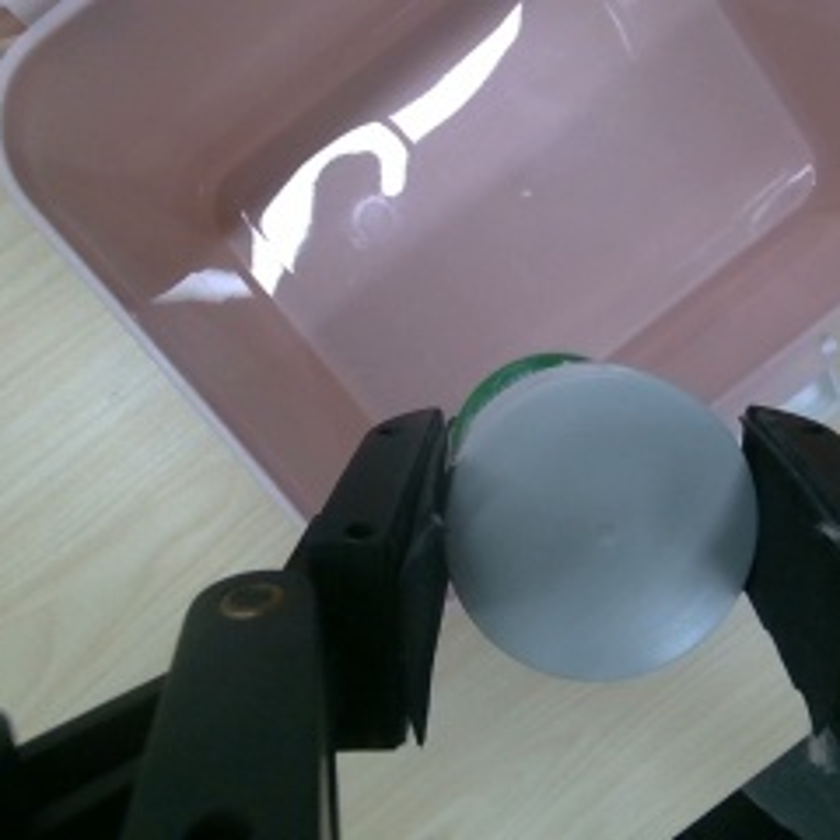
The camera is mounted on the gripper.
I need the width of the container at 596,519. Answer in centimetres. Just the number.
3.8

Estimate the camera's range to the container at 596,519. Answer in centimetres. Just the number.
9.4

